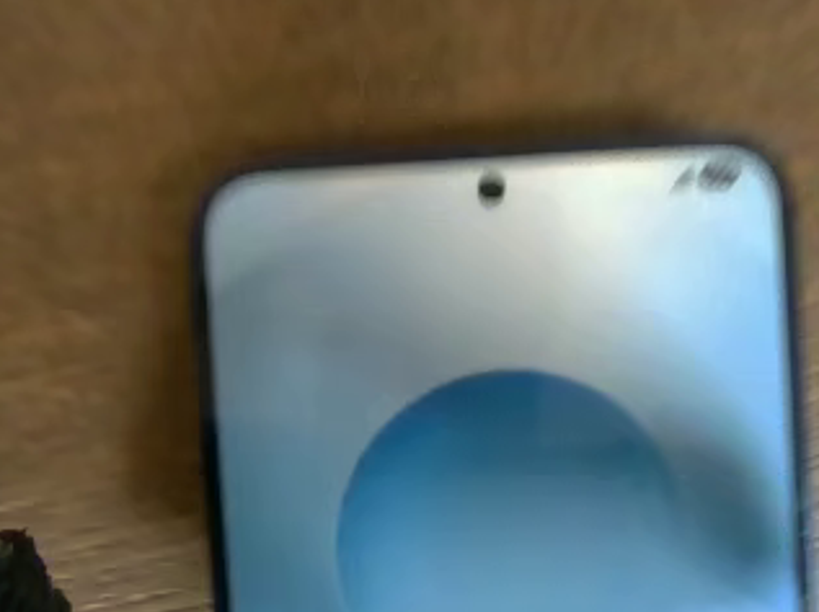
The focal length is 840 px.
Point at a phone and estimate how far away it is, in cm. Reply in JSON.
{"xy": [507, 476], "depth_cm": 10.3}
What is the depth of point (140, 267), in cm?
11.0
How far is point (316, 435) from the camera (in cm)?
10.2
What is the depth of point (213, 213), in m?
0.103
